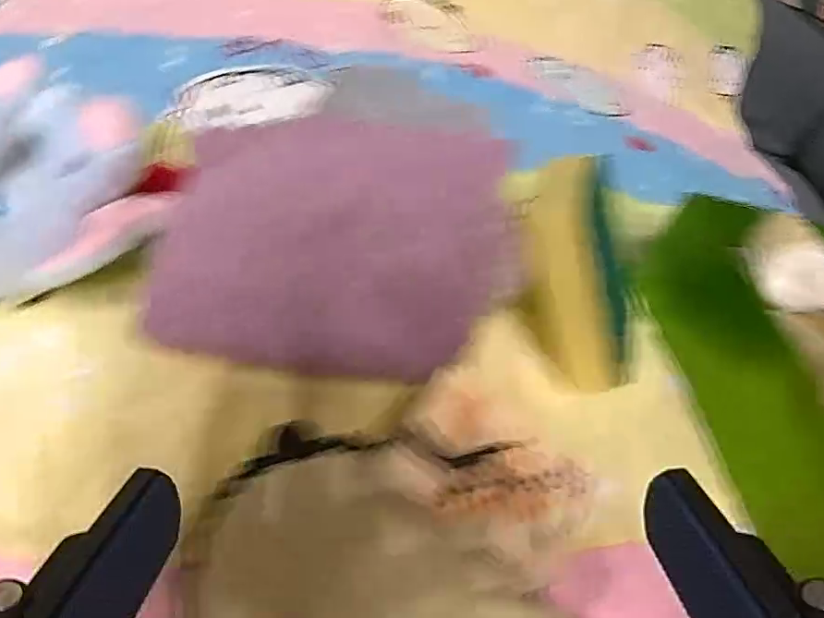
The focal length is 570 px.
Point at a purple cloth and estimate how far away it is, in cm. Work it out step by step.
Position in the image: (326, 246)
Opposite edges: (166, 227), (501, 266)
Span in the image = √((501 - 166)² + (266 - 227)²) = 337 px
Actual span ≈ 12.8 cm
Distance from the camera = focal length · actual span / span in the image = 570 · 12.8 / 337 = 21.6 cm
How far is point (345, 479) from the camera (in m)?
0.197
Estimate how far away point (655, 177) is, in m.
0.433
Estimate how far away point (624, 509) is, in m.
0.223
